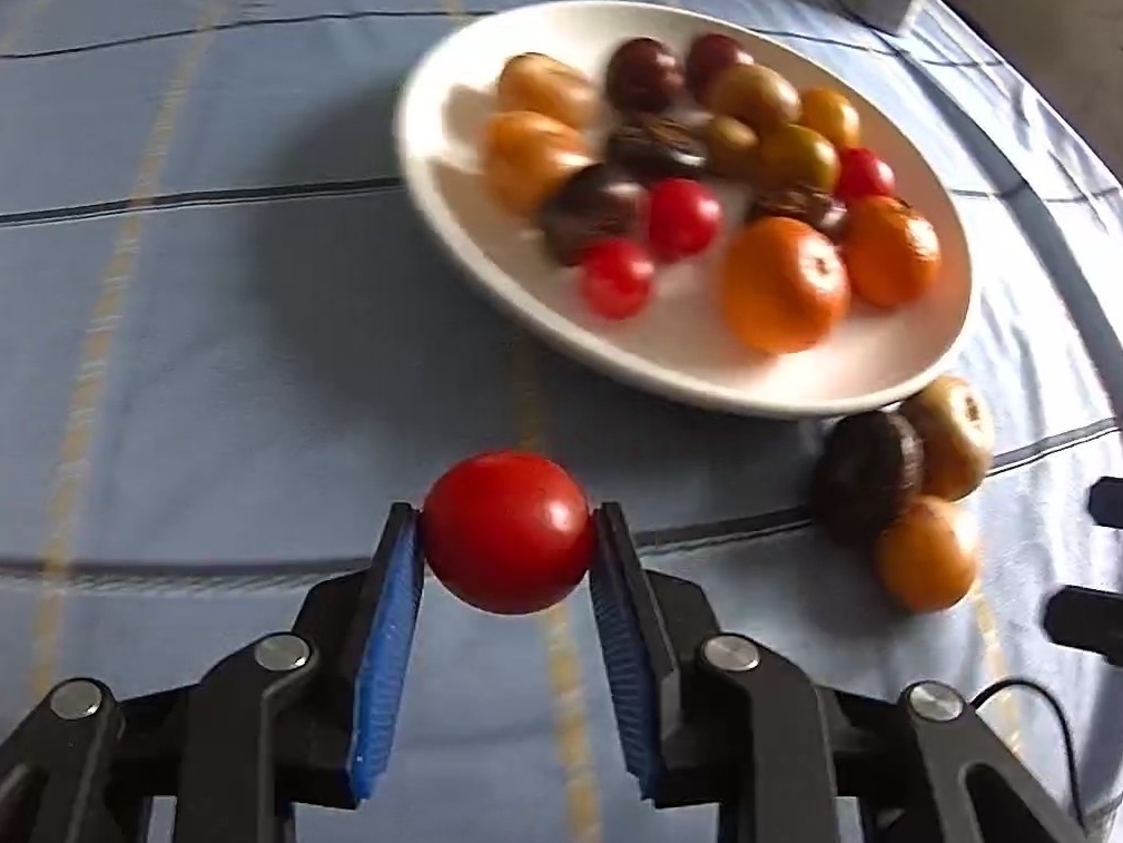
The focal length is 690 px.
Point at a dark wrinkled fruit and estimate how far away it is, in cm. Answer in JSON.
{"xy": [868, 469], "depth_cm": 18.9}
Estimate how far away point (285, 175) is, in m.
0.284
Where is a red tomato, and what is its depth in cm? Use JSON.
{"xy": [503, 525], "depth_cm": 11.0}
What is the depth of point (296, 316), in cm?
24.0
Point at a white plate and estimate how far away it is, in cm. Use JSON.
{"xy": [677, 349], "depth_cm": 23.2}
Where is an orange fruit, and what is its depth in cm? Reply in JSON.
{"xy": [781, 268], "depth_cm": 20.9}
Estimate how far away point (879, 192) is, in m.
0.275
